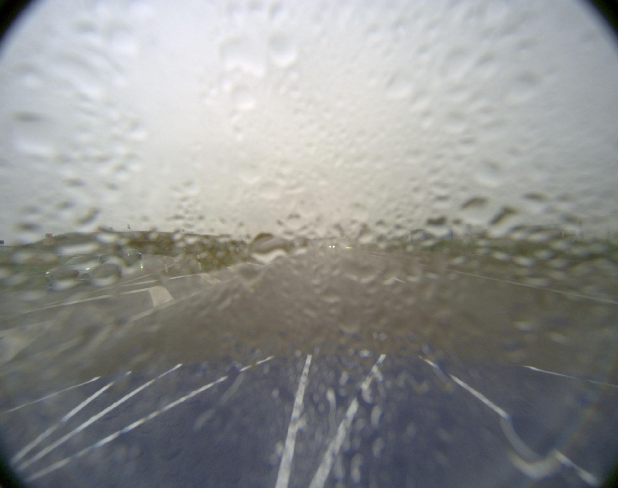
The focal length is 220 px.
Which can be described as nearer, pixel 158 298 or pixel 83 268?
pixel 158 298

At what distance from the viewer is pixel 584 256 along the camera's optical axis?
7.02 metres

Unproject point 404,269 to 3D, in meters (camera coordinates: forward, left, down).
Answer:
(13.34, -5.79, 1.43)

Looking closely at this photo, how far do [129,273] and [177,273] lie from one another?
18.1 feet

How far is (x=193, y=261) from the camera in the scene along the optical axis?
2441 centimetres

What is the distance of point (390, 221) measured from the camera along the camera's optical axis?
3.30m

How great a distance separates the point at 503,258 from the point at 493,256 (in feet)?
1.24

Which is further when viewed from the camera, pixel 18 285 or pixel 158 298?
pixel 18 285

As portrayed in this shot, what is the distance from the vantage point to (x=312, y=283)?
9071 mm

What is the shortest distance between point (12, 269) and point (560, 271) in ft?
112

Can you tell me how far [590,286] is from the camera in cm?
642

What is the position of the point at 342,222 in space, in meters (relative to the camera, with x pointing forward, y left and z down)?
(3.68, -0.55, -0.40)

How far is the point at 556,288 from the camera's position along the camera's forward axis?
7307 millimetres

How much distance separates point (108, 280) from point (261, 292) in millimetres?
12061

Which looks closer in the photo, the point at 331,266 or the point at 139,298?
the point at 139,298

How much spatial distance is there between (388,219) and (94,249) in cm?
7806

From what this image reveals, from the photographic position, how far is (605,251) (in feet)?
21.8

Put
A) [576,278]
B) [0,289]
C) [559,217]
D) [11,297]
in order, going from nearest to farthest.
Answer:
[559,217]
[576,278]
[11,297]
[0,289]

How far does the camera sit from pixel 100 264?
41.5ft

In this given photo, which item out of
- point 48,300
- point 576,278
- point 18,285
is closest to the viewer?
point 576,278

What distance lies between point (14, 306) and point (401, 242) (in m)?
26.0

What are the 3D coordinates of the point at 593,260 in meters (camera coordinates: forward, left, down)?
(6.70, -8.74, 0.43)

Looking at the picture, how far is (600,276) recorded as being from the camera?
20.6ft
